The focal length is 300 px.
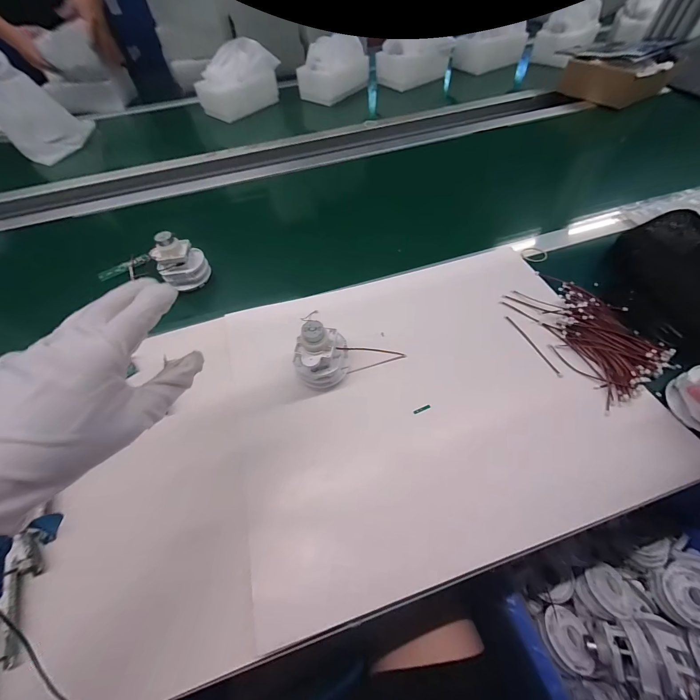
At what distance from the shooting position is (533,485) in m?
0.40

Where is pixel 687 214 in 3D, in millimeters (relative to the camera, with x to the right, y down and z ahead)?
(464, -187, 416)

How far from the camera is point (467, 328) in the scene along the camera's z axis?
454mm

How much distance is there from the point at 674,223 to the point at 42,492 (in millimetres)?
709

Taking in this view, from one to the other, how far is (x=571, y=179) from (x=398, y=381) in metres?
1.26

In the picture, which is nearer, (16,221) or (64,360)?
(64,360)

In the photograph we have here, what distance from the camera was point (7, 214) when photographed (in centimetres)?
64.1

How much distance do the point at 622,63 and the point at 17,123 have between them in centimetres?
152.4

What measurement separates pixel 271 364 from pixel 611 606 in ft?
1.98

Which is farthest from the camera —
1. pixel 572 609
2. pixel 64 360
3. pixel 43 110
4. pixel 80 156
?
pixel 80 156

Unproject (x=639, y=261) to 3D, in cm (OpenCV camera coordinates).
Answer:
(39.9, -12.2, 41.7)

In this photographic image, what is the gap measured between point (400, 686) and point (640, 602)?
39.0 centimetres

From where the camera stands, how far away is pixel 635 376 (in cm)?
35.5

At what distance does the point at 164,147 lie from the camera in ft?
3.71

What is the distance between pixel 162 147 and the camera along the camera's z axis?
3.694 ft

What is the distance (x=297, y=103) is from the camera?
0.98m

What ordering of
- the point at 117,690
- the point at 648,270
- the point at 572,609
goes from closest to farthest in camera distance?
the point at 117,690 → the point at 648,270 → the point at 572,609

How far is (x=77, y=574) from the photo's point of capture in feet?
0.99

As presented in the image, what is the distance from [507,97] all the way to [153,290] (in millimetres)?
1145

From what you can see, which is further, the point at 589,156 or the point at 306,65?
the point at 589,156

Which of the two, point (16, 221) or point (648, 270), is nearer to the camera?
point (648, 270)

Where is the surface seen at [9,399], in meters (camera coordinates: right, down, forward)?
(-0.177, 0.026, 0.157)

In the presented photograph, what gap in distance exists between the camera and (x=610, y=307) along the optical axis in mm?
417
